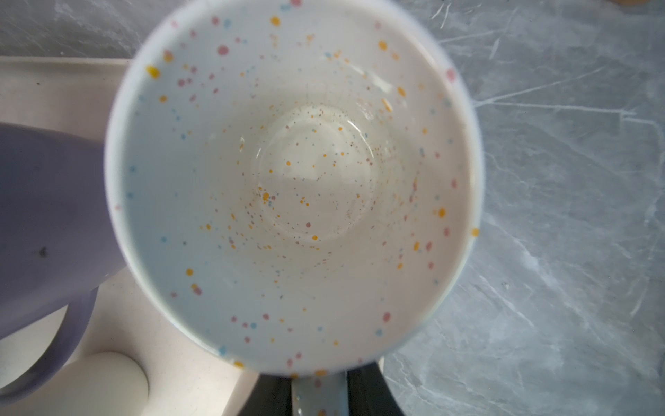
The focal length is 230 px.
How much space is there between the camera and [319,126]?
136 millimetres

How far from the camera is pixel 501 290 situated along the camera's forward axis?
160mm

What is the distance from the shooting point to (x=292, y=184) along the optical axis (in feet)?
0.471

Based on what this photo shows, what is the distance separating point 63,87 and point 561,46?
304 millimetres

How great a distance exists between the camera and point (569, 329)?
0.162 meters

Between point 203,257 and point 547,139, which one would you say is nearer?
point 203,257

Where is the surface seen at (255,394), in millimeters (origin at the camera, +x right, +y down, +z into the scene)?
(-18, 48, 62)

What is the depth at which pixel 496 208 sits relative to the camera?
0.498 feet

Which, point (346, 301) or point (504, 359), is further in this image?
point (504, 359)

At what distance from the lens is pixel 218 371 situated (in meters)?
0.172

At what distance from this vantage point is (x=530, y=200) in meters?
0.150

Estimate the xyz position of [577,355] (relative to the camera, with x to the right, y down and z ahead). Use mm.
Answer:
(179, 102, 165)

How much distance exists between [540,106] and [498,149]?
0.033 metres

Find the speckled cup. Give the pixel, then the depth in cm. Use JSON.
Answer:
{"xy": [295, 180], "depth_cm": 14.3}

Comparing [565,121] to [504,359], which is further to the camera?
[504,359]

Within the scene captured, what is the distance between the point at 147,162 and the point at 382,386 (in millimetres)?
84

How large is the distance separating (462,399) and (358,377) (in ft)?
0.550

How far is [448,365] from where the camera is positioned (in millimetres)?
169
